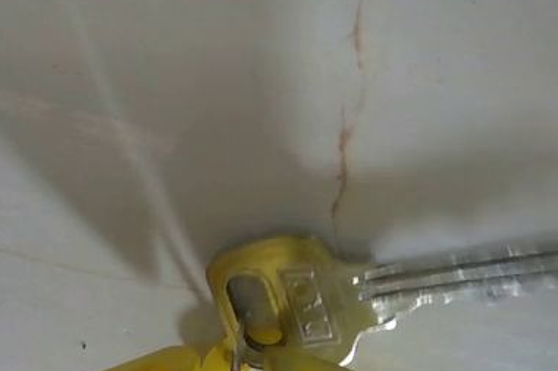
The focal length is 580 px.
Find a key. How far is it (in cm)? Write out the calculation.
Location: (319, 301)
Endpoints: (217, 304), (539, 288)
Apparent size = sqrt((539 - 217)^2 + (304 - 288)^2) = 322 px
True size: about 4.8 cm
Depth = focal length * true size / apparent size = 580 * 4.8 / 322 = 8.6 cm
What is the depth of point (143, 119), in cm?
8.6
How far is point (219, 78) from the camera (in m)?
0.081
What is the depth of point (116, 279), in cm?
9.7
